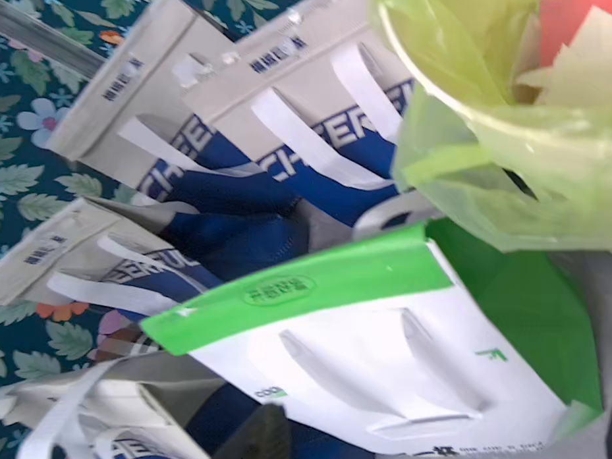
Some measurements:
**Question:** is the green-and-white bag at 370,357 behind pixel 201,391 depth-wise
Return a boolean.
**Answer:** False

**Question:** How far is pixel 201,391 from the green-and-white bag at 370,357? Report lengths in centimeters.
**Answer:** 14.1

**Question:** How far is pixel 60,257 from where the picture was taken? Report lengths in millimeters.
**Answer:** 522

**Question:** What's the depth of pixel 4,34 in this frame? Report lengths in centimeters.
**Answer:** 90.9

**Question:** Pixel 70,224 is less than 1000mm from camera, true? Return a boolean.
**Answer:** True

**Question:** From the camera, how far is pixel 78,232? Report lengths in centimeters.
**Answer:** 48.3

